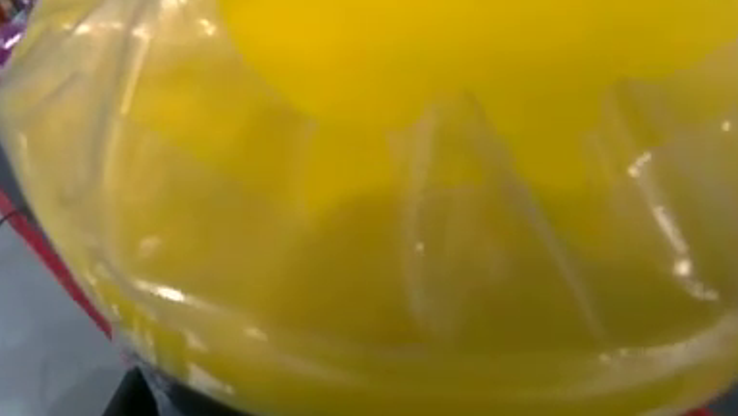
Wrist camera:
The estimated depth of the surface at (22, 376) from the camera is 110.1 cm.
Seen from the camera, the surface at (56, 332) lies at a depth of 114.6 cm.
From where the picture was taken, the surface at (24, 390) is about 109.0 cm away.
